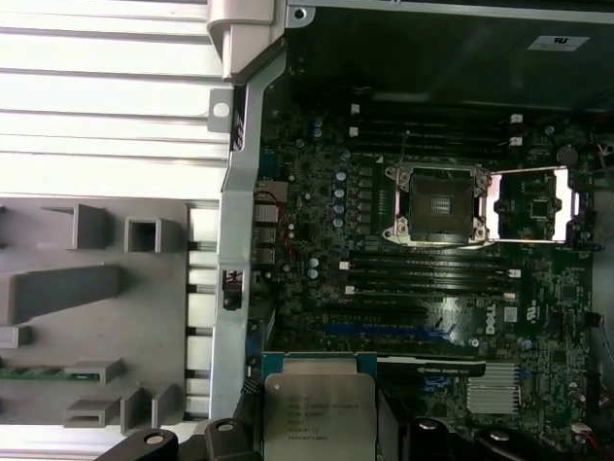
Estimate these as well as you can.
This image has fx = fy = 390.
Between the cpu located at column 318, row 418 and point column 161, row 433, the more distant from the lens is the cpu located at column 318, row 418.
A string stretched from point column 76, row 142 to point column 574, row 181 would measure 46.7 cm.
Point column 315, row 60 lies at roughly 27.9 cm from the camera.
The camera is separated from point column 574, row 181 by 34.9 cm.
